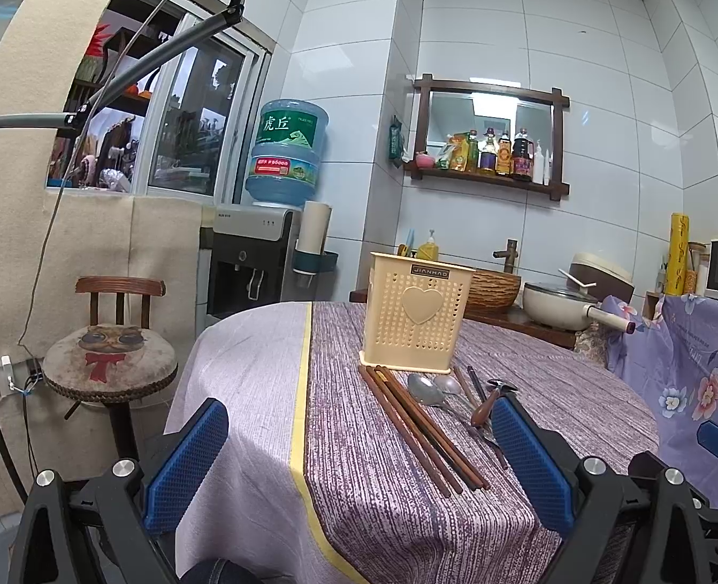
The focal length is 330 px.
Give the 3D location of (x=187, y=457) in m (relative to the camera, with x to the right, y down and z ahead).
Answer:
(-0.049, 0.047, 0.076)

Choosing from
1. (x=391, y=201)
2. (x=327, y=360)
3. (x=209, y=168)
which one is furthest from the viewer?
(x=391, y=201)

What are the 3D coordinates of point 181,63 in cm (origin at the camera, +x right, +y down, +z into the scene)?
(-61.7, -80.4, 81.1)

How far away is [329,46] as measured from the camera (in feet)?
3.842

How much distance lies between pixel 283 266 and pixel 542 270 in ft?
3.597

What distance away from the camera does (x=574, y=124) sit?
116.6 cm

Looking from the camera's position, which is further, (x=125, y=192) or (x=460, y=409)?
(x=125, y=192)

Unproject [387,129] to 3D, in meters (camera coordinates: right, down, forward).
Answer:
(0.114, -0.656, 1.204)

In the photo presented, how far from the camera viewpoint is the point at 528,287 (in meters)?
1.004

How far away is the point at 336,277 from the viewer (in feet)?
4.070

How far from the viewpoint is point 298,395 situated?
1.083ft

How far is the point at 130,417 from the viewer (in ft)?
1.918

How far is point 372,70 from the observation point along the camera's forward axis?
1.114m

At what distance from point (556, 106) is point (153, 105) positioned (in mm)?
1648

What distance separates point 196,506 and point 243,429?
12.4 centimetres

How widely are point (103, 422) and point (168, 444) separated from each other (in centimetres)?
98.0

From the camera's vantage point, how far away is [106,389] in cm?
42.6

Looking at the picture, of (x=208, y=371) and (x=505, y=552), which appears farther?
(x=208, y=371)

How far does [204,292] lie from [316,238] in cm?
48.5

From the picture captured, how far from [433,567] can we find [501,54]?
6.290ft

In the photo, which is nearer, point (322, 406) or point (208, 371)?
point (322, 406)

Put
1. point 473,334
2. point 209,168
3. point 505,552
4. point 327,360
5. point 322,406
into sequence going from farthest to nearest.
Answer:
point 209,168 > point 473,334 > point 327,360 > point 322,406 > point 505,552

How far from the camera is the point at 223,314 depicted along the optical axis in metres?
1.130
